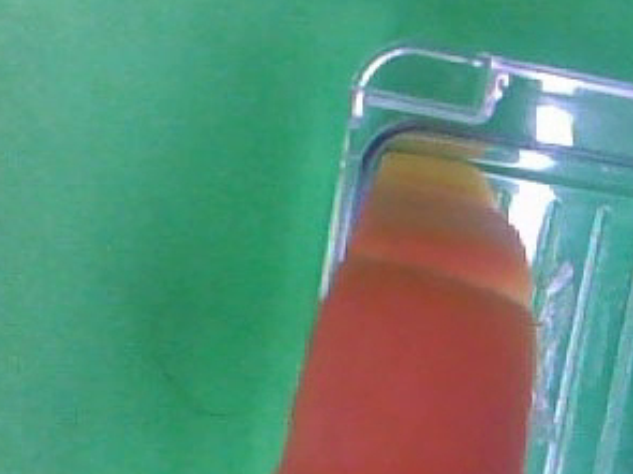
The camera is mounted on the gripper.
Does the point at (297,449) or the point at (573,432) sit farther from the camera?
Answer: point at (573,432)
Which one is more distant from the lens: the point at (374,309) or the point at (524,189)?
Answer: point at (524,189)
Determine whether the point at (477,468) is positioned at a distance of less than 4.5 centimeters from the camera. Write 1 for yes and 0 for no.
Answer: 0
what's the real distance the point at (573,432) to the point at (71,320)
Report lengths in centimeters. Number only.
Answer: 10.5
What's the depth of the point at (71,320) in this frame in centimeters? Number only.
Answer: 20.7
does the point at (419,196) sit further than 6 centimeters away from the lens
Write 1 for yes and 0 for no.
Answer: 1
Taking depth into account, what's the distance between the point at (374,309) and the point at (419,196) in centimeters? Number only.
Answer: 3.8
